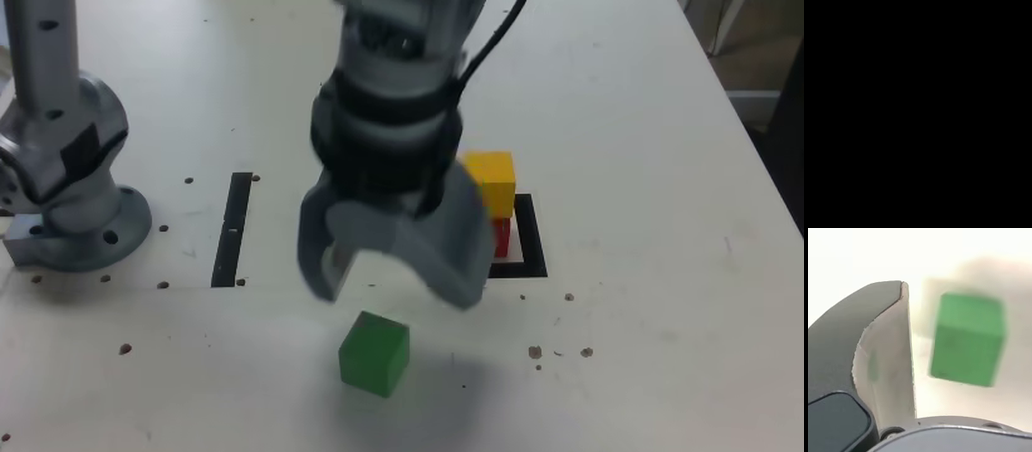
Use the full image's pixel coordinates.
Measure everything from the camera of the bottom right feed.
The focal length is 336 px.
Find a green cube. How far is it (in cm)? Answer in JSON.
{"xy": [968, 339], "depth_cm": 19.2}
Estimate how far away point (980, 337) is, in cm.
19.0
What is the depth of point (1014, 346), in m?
0.23
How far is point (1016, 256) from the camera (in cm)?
20.2
